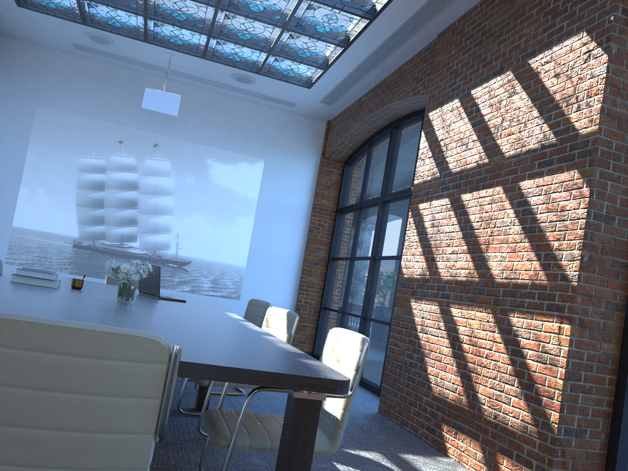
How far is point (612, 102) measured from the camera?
339 centimetres

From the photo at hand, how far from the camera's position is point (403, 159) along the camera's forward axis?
23.7 feet

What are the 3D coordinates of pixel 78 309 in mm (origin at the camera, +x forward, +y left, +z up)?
(2740, 1189, -263)

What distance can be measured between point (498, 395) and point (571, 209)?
1.36 meters

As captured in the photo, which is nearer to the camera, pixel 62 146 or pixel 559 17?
pixel 559 17

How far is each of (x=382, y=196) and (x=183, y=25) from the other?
333cm

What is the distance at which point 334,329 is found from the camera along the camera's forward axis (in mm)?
3032

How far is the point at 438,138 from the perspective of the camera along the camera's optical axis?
17.5 feet

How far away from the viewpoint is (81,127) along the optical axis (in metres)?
8.16

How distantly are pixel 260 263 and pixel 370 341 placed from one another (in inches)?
103

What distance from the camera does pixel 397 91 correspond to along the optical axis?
21.8ft

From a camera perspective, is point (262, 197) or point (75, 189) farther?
point (262, 197)

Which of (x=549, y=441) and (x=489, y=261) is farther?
(x=489, y=261)

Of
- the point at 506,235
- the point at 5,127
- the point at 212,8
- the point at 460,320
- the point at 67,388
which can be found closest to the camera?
the point at 67,388

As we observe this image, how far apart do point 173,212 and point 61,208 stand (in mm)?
1623

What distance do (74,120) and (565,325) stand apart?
744 cm

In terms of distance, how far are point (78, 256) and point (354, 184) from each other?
440 centimetres

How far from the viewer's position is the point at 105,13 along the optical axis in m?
6.62

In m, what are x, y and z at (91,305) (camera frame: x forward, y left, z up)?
(3.05, 1.25, -0.27)

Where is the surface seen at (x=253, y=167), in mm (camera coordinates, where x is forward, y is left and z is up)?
(8928, 992, 1470)

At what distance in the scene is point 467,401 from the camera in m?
4.12

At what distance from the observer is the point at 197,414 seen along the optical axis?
165 inches

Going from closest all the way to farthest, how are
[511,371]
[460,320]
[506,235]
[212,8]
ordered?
1. [511,371]
2. [506,235]
3. [460,320]
4. [212,8]
